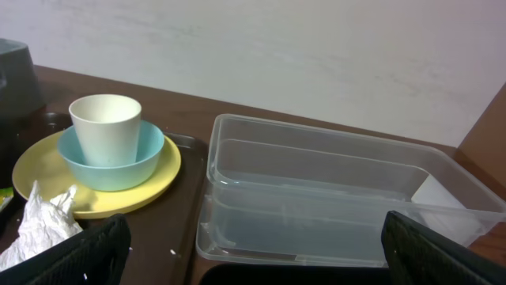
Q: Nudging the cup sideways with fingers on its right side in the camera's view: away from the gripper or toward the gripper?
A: away from the gripper
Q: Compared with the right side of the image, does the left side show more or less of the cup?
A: more
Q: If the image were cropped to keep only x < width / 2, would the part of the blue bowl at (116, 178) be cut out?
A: no
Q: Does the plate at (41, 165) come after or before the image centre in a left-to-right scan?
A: before
